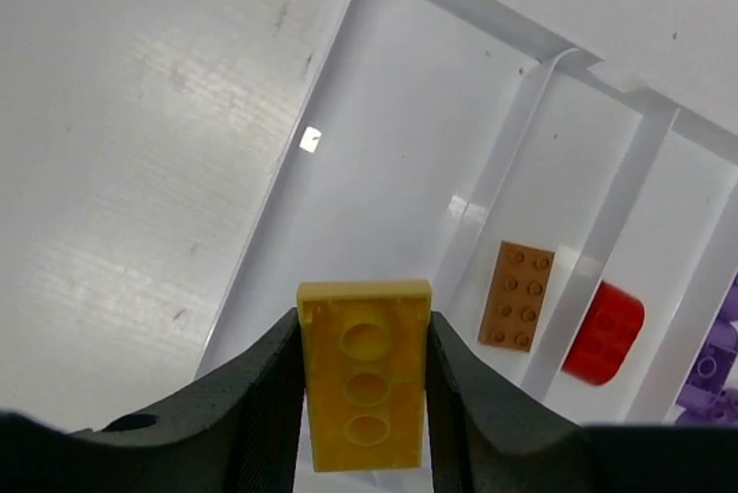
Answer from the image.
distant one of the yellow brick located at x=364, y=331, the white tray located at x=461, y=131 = The white tray
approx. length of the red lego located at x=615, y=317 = 5.8 cm
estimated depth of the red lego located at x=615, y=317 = 32.6 cm
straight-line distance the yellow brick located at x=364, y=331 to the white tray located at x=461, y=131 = 20.8 cm
